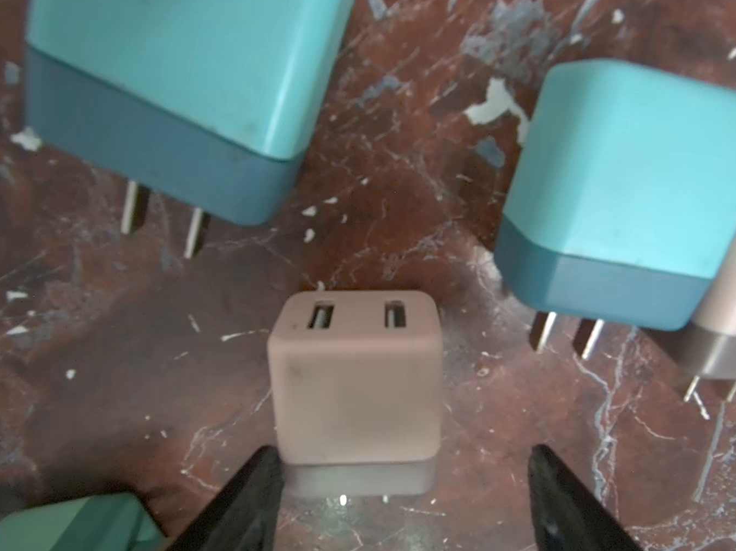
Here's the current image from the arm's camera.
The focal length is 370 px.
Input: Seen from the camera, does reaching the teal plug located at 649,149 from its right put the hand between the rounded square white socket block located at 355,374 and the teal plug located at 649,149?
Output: no
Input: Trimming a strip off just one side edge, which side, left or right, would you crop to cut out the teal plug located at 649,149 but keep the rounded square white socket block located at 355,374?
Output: right
